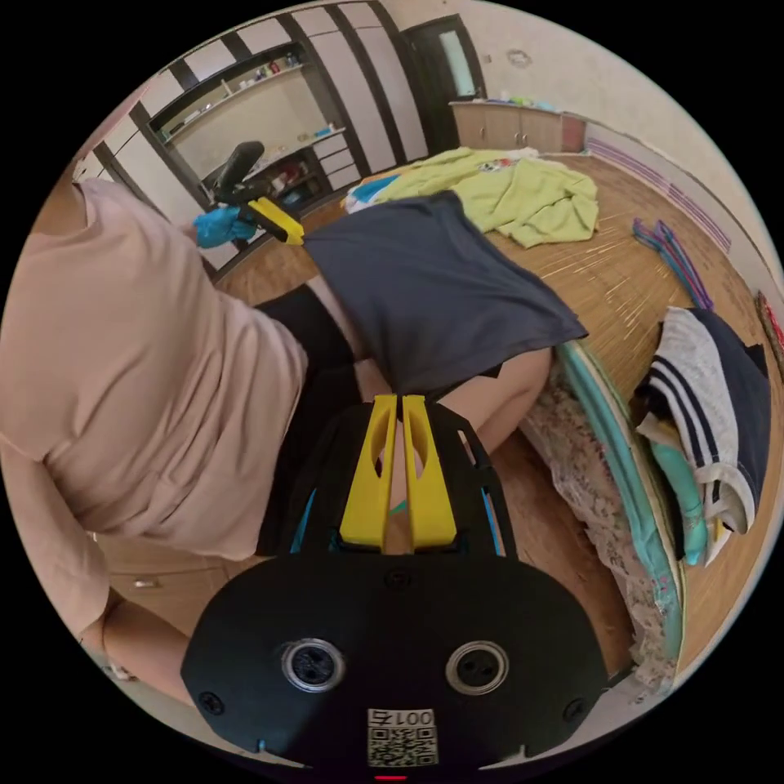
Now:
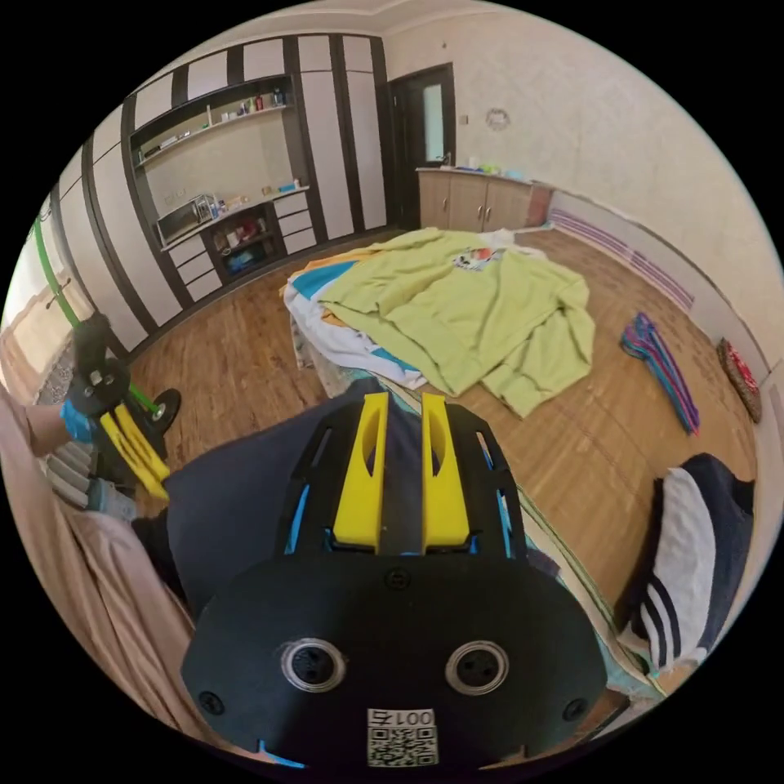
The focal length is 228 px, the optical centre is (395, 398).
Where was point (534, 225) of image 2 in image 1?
[571, 151]
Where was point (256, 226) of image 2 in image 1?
[298, 170]
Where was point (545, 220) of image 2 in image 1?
[583, 148]
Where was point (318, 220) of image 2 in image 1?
[359, 157]
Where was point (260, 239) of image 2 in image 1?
[304, 180]
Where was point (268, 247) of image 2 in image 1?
[313, 187]
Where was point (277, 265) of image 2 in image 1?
[325, 201]
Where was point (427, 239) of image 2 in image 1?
[459, 156]
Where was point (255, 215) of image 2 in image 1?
[295, 160]
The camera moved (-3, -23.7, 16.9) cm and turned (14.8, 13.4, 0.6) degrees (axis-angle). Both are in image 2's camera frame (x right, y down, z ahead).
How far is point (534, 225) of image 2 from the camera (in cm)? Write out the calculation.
In image 1: (571, 151)
Lens distortion: too large to triangulate
Depth by eye ≈ 124.3 cm
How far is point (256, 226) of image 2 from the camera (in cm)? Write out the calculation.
In image 1: (298, 170)
Lens distortion: too large to triangulate
Depth by eye ≈ 190.6 cm
